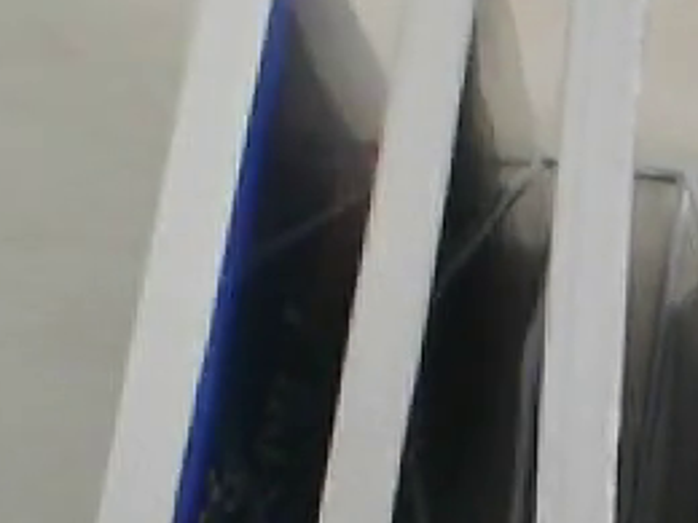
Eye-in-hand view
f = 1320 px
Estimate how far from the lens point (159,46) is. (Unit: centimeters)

About 44.2 cm from the camera.

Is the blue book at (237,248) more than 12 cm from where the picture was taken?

yes

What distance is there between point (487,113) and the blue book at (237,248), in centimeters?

Roughly 6.0 cm.

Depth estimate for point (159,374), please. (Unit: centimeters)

About 20.1 cm from the camera.

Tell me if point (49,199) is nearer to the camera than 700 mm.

yes

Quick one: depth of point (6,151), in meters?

Depth: 0.440 m.

